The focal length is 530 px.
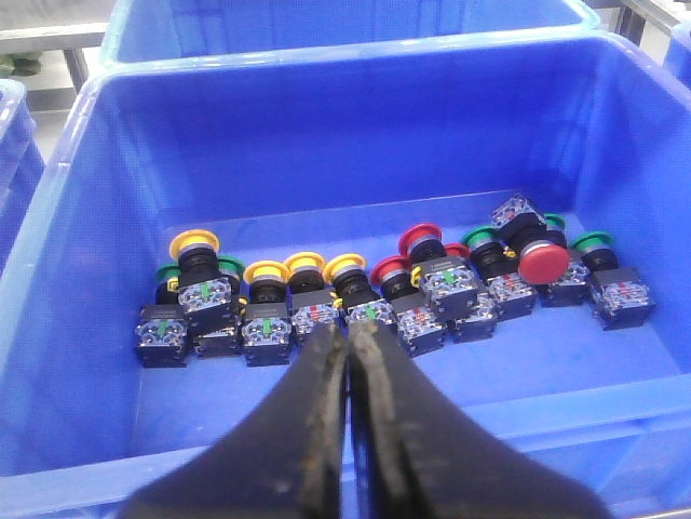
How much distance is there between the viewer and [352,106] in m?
0.447

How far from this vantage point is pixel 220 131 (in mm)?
445

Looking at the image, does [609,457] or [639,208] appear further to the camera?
[639,208]

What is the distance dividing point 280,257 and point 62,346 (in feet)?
0.728

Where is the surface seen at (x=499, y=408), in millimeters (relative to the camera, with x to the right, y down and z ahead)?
(61, 68, 211)

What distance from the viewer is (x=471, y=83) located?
45.0 cm

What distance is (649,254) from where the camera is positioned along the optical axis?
41.4cm

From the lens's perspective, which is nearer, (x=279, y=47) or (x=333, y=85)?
(x=333, y=85)

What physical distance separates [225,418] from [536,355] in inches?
9.30

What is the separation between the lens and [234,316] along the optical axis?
39.4 centimetres

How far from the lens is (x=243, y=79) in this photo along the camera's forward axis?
416 millimetres

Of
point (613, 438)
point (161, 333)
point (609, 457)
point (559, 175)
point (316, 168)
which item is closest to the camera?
point (613, 438)

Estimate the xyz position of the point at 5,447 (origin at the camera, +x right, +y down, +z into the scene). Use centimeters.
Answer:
(-14.1, 8.7, 22.0)

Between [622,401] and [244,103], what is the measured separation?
0.338 meters

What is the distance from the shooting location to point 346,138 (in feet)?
1.538

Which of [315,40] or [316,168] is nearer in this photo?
[316,168]

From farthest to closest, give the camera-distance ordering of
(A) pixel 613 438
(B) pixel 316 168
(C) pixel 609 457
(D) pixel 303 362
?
(B) pixel 316 168, (C) pixel 609 457, (A) pixel 613 438, (D) pixel 303 362

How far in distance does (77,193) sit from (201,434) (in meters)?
0.181

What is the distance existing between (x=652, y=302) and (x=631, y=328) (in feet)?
0.096

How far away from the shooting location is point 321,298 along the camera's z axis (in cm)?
41.2

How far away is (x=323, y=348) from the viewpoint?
0.331 feet

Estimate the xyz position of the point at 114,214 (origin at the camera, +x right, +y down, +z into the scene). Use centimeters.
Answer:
(-16.9, -1.5, 38.8)
